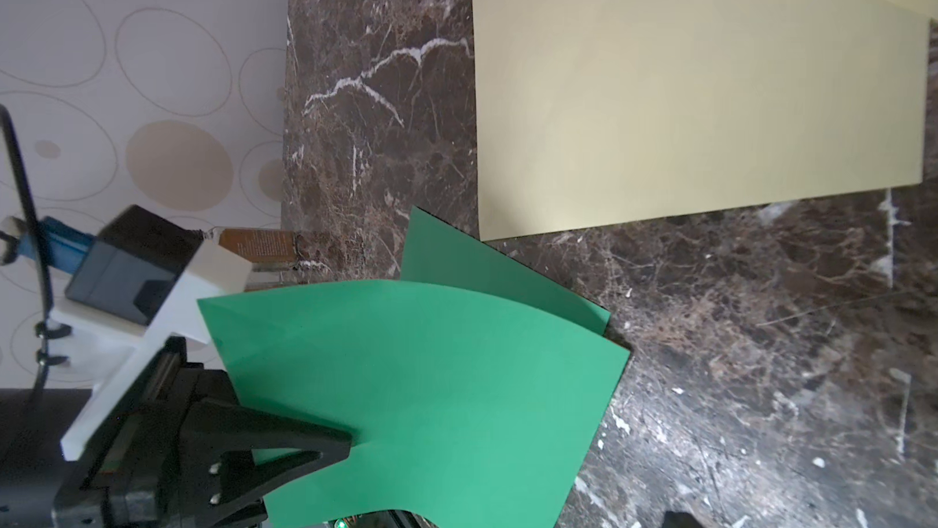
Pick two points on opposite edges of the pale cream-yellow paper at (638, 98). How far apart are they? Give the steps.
Physical size ≈ 20.0 cm
Edges: (476, 103), (924, 90)
Size in pixels = √((924 - 476)² + (103 - 90)²) = 448 px
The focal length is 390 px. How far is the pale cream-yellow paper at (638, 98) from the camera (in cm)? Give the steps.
Depth = focal length × physical size / size in pixels = 390 × 20.0 / 448 = 17.4 cm
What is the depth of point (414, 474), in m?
0.25
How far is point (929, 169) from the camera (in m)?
0.11
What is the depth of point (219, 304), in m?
0.14
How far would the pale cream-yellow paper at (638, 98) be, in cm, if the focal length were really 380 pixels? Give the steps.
Depth = focal length × physical size / size in pixels = 380 × 20.0 / 448 = 17.0 cm
